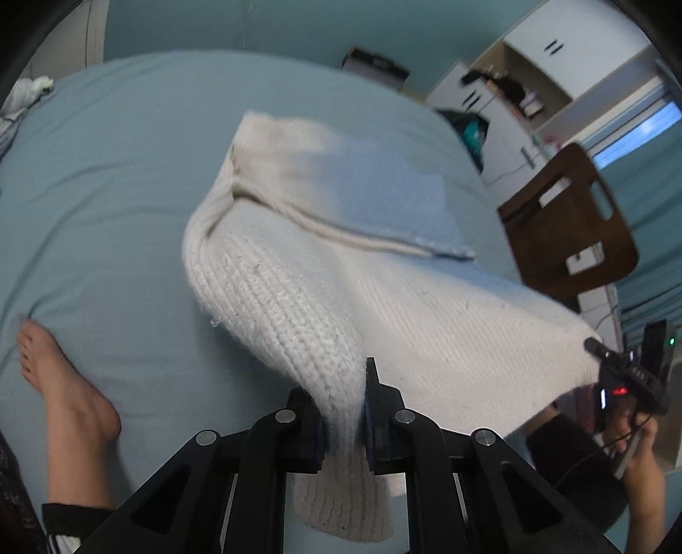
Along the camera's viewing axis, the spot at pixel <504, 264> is 62.5 centimeters out.
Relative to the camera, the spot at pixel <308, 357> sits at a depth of 8.6 centimeters.
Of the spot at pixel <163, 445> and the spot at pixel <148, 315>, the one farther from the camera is the spot at pixel <148, 315>.
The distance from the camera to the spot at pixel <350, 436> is 8.0 centimeters.
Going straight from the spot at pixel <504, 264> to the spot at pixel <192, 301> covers 71.7 centimeters.
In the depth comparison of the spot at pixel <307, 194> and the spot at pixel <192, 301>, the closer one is the spot at pixel <192, 301>.
